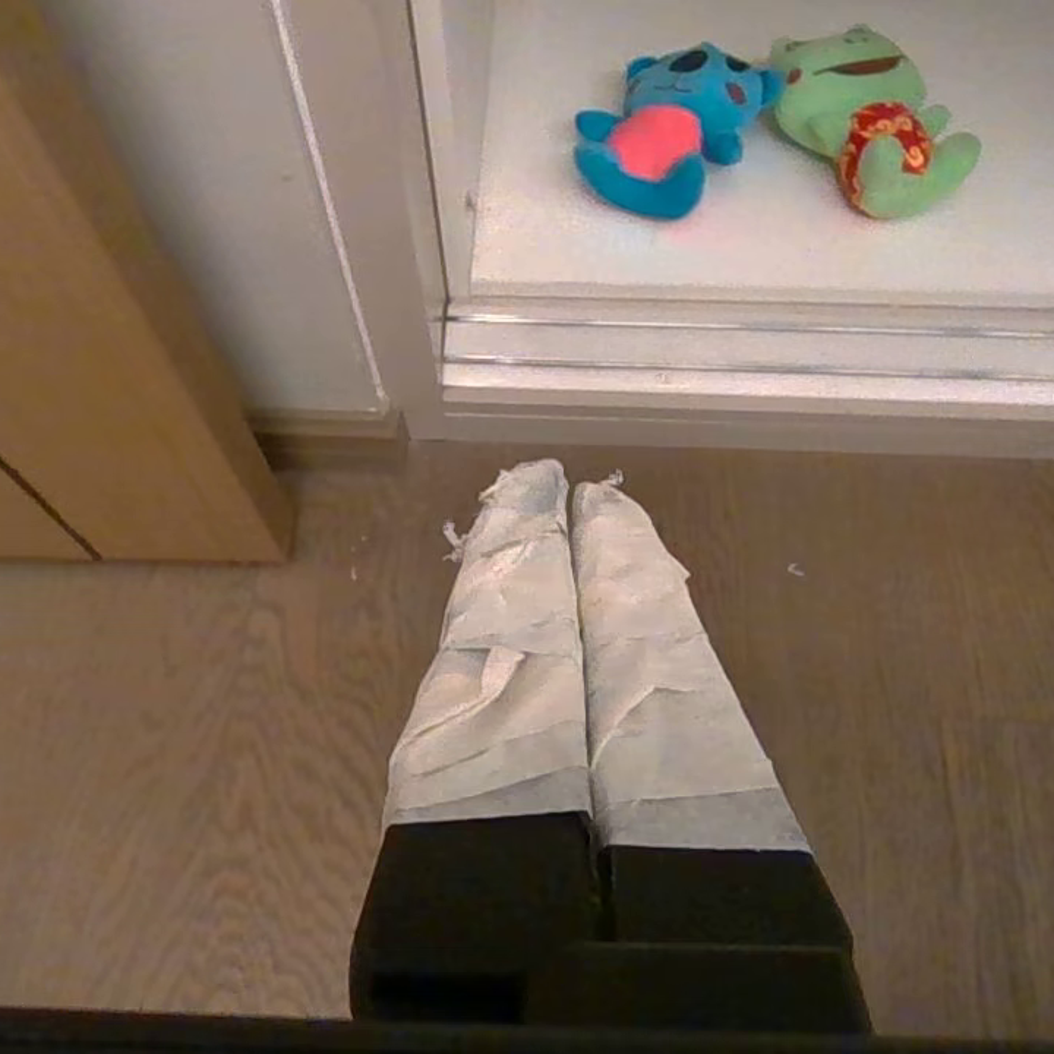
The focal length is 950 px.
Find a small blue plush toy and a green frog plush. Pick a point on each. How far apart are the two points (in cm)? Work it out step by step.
Small blue plush toy: pixel (697, 92), depth ≈ 79.1 cm
Green frog plush: pixel (854, 114), depth ≈ 79.2 cm
Gap across the image ≈ 13.4 cm
Depth gap = 79.2 - 79.1 = 0.1 cm
Straight-line distance = √(gap across the image² + depth gap²) = √(13.4² + 0.1²) = 13.4 cm
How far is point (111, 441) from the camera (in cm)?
60.8
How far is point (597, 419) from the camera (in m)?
0.82
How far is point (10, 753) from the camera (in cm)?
76.9
